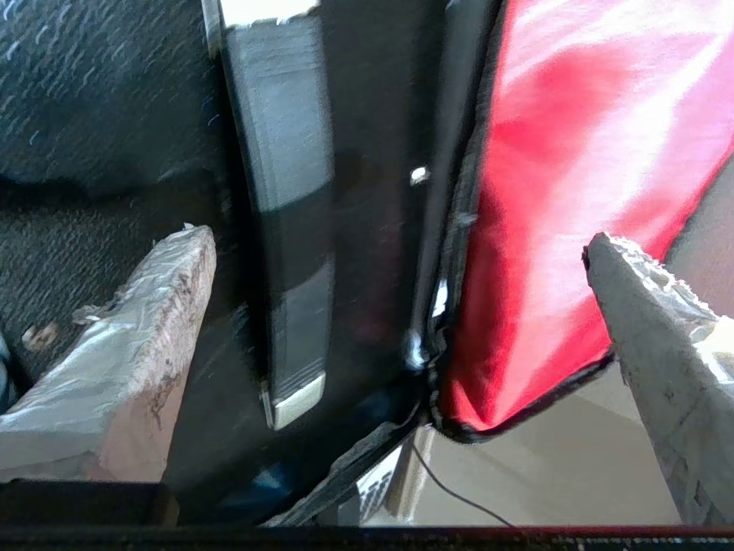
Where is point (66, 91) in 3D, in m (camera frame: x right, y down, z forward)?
(-0.067, -0.041, 0.108)

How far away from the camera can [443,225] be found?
8.72 inches

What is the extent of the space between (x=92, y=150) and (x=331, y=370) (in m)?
0.14

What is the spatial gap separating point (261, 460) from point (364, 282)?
0.10 metres

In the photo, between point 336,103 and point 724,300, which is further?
point 724,300

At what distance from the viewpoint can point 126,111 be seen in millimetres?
117

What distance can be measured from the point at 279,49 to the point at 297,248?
6.6cm

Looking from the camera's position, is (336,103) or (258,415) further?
(258,415)

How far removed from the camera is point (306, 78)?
0.14m

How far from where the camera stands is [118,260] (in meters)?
0.14

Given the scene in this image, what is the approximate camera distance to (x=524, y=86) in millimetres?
188

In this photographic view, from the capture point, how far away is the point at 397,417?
28.6 centimetres

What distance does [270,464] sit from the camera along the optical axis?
9.25 inches

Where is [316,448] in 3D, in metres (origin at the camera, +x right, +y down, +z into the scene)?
(-0.026, 0.089, 0.254)

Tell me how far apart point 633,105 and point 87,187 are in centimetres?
20.8

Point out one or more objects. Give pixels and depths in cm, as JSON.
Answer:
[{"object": "handle", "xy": [287, 214], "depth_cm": 16.3}]

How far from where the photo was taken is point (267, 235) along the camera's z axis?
6.34 inches

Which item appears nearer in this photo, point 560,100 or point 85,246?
point 85,246
